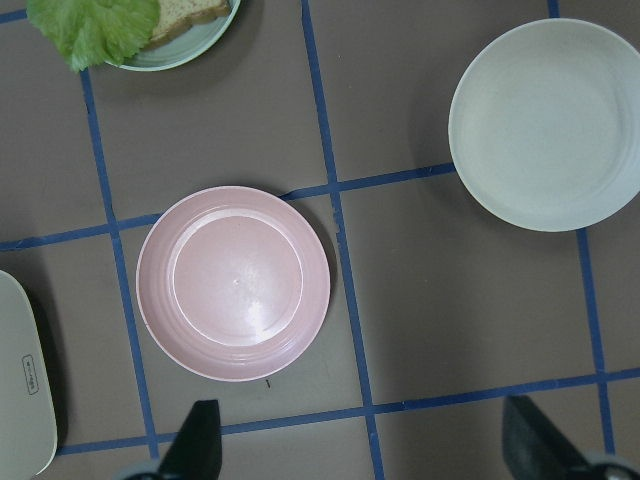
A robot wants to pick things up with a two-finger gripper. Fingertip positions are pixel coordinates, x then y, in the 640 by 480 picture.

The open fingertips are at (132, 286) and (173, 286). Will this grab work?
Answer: Yes

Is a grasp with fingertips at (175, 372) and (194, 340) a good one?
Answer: Yes

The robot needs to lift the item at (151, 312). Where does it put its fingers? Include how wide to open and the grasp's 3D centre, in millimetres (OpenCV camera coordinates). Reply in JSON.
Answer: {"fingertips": [[131, 319], [181, 272]], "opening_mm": 76, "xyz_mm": [-178, 58, 497]}

